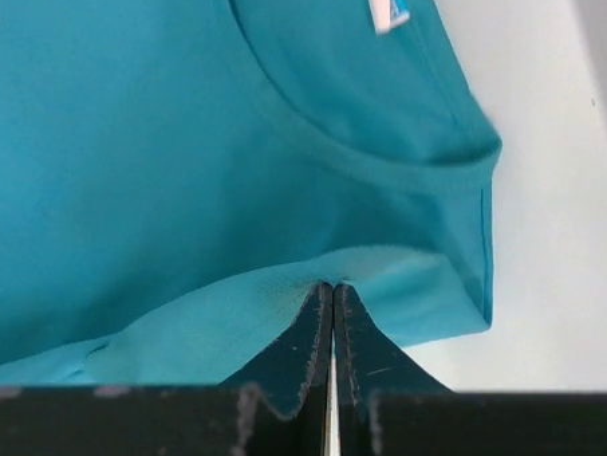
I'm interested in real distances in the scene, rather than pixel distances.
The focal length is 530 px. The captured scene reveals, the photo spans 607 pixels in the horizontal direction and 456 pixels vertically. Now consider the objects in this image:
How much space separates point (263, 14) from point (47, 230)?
161mm

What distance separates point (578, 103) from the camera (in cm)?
23.2

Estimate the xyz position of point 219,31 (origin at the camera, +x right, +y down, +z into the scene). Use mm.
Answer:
(-39, -91, 246)

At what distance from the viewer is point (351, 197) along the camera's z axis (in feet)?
0.831

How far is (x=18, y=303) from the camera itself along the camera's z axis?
0.305m

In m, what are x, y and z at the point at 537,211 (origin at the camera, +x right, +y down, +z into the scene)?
(0.115, -0.008, 0.248)

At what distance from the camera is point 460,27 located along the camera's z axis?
232mm

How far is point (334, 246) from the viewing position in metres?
0.263

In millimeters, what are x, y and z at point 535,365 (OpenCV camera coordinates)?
(124, 74, 271)

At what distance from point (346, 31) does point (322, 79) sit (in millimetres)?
24

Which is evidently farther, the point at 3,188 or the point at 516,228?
the point at 3,188

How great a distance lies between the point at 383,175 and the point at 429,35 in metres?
0.066

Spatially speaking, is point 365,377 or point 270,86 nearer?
point 365,377

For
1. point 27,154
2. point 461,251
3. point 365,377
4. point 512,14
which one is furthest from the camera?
point 27,154

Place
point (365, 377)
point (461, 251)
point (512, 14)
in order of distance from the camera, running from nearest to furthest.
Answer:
point (365, 377)
point (512, 14)
point (461, 251)

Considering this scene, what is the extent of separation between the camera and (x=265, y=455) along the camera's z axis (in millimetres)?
42

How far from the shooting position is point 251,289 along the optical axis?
22.9cm

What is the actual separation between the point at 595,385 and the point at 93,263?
0.915 ft

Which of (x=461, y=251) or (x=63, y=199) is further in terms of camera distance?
(x=63, y=199)

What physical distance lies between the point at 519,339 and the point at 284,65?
0.183m

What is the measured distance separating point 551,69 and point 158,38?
0.599ft

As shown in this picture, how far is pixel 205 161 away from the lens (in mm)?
261

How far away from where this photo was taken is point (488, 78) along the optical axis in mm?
236
